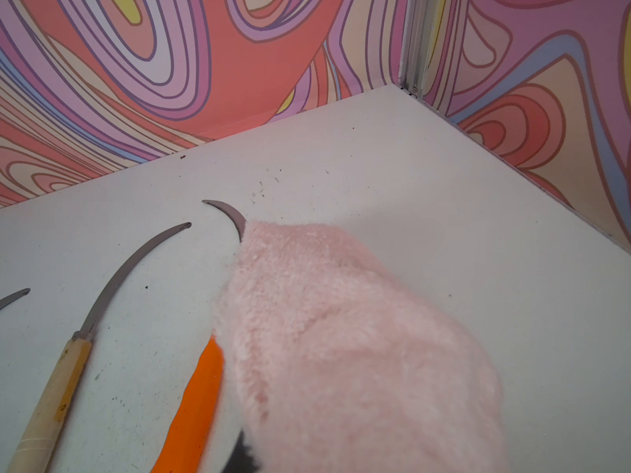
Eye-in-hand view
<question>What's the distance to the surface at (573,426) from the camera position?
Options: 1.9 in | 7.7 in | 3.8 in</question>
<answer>7.7 in</answer>
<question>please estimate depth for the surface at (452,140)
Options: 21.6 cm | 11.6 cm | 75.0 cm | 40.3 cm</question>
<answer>40.3 cm</answer>
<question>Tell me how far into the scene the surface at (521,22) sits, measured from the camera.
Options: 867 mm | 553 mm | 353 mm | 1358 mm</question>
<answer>353 mm</answer>
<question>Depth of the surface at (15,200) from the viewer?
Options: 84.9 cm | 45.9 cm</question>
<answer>45.9 cm</answer>
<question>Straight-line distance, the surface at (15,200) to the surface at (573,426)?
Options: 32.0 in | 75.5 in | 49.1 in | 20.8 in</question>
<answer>32.0 in</answer>
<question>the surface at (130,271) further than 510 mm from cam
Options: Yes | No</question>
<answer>No</answer>
